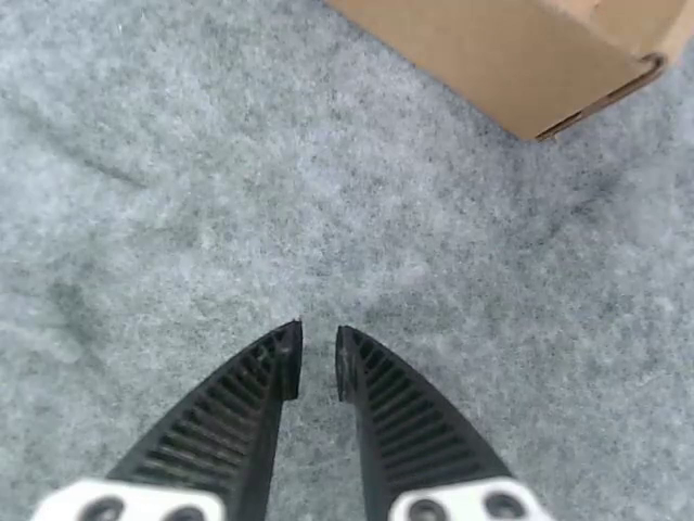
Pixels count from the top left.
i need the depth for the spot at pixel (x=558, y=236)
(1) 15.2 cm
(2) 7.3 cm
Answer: 1
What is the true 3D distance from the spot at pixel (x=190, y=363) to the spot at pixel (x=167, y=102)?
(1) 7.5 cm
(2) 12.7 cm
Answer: 1
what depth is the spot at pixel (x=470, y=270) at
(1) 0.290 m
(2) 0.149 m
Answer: 2
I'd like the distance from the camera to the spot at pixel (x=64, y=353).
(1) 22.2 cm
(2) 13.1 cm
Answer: 2
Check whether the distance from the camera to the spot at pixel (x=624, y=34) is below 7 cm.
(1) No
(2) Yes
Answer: 1
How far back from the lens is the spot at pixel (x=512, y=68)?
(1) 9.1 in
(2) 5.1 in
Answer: 2
